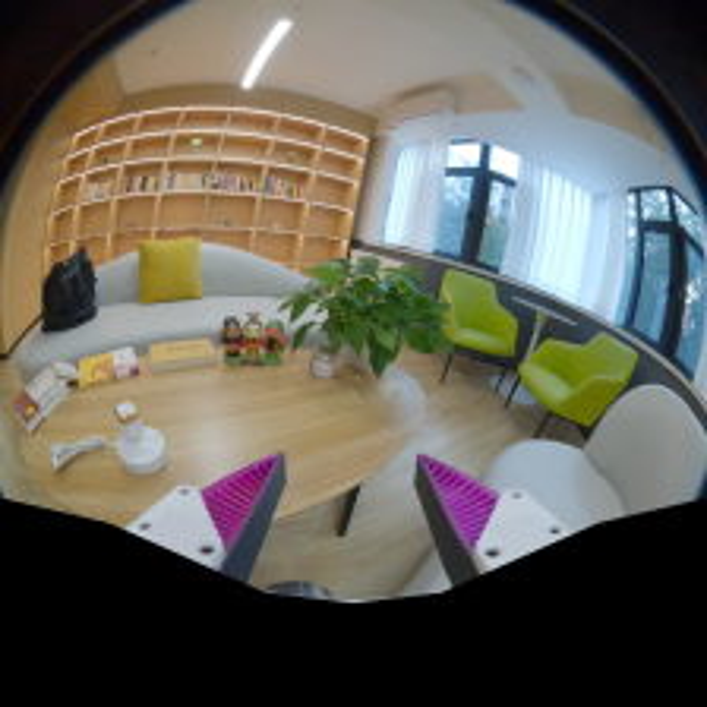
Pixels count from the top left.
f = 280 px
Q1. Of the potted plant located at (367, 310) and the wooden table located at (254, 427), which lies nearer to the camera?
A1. the wooden table

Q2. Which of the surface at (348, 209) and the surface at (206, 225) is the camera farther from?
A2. the surface at (348, 209)

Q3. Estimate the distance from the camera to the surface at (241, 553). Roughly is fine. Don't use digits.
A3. seven centimetres

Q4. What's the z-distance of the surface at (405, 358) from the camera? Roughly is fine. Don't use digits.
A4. two hundred thirty-seven centimetres

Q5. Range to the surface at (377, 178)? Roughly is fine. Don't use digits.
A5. two hundred ninety-two centimetres

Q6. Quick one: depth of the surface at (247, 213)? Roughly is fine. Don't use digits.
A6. two hundred sixty centimetres

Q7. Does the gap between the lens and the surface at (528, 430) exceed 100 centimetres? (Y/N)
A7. Y

